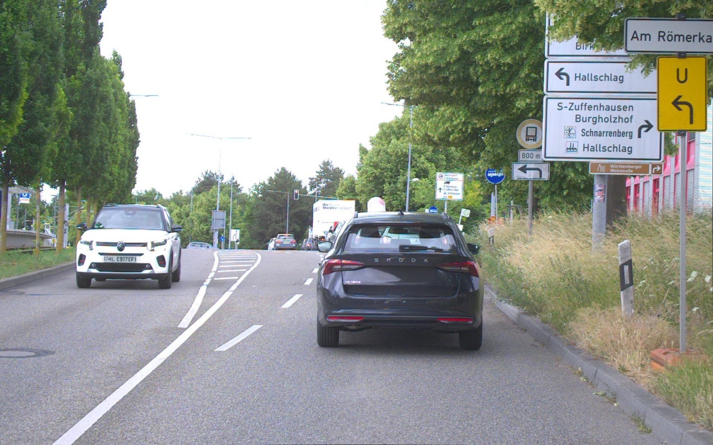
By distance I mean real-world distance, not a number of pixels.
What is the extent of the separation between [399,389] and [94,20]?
32.8 m

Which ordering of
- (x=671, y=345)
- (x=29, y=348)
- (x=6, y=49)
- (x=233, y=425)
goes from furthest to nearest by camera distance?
(x=6, y=49), (x=29, y=348), (x=671, y=345), (x=233, y=425)

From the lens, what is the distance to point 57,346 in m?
13.5

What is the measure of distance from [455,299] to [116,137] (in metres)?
36.5

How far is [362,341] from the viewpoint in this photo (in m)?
14.6

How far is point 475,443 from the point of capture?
8273 mm

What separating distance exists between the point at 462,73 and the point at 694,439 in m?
17.0

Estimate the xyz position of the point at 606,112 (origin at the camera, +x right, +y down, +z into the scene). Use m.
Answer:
(4.25, -1.76, 21.38)

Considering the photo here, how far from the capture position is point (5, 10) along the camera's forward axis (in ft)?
81.3

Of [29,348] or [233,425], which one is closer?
[233,425]

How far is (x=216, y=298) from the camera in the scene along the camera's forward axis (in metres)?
21.1

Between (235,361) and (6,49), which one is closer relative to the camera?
(235,361)

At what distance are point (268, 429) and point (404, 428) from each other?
940 mm

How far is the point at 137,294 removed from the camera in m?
21.7

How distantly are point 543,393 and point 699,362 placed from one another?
1518 millimetres

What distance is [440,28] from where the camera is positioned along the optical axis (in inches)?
1003

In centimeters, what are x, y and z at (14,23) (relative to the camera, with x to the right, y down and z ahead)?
(-661, -376, 2474)

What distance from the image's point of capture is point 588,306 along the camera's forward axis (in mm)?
14267

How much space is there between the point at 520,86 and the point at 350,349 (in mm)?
12942

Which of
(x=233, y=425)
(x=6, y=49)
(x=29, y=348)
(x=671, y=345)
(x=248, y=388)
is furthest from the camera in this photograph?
(x=6, y=49)

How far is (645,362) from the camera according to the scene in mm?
10882

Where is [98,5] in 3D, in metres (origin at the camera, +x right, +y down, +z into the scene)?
(-8.56, -7.09, 42.63)

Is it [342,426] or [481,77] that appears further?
[481,77]
